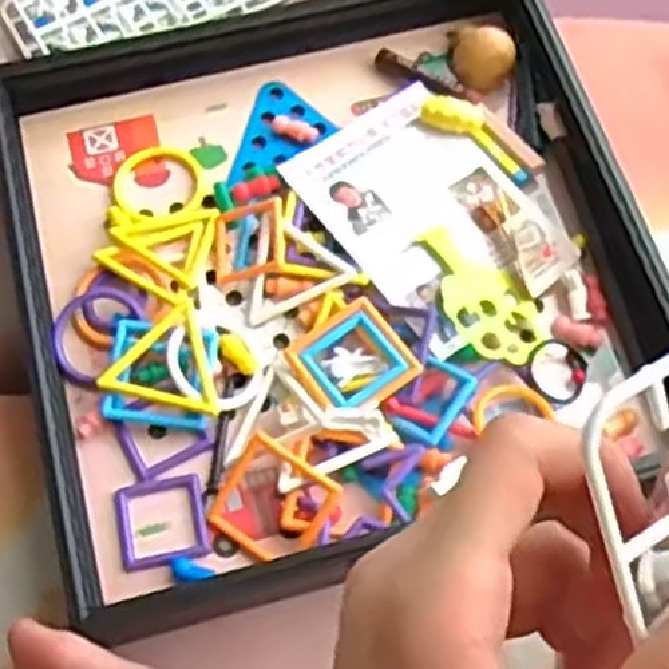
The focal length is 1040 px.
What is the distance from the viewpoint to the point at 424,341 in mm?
500

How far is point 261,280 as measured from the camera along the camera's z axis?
0.52 metres

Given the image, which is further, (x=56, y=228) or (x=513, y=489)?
(x=56, y=228)

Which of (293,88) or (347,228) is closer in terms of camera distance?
(347,228)

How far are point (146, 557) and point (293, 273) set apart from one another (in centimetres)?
15.2

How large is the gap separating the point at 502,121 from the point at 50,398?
0.28 meters

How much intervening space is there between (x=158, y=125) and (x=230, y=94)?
0.143 feet

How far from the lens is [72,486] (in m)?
0.46

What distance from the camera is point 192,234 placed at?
0.53m

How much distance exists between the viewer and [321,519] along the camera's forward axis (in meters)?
0.46

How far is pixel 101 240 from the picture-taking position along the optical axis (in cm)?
53.3

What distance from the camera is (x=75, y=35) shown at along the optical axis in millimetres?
584

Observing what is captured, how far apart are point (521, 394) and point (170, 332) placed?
168 millimetres

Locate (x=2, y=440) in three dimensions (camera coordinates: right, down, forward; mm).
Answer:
(-158, 50, 496)

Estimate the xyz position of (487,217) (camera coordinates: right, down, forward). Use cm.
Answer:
(7.8, -5.9, 52.9)

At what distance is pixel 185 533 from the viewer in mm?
476

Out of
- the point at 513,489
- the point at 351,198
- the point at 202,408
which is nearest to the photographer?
the point at 513,489

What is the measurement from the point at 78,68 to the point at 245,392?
199 mm

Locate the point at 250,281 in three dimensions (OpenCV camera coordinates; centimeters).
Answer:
(-4.2, -2.7, 52.5)

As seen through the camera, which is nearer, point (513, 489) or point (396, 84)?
point (513, 489)

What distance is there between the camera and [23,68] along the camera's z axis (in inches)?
21.22

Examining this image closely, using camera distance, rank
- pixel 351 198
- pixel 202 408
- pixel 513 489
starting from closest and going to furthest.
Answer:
pixel 513 489, pixel 202 408, pixel 351 198

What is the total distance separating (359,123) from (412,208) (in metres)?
0.06
